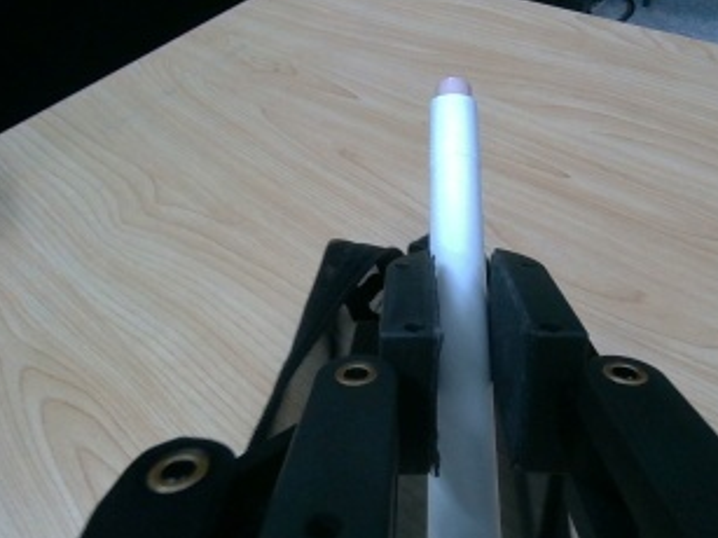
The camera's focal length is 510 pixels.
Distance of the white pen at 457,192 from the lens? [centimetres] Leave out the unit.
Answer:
9.9
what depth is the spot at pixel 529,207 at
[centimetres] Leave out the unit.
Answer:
29.1
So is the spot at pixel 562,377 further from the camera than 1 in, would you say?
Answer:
Yes
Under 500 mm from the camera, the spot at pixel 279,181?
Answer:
Yes
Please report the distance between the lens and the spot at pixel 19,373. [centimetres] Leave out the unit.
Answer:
28.6
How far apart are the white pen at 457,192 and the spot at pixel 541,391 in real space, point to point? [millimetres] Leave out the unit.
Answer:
44
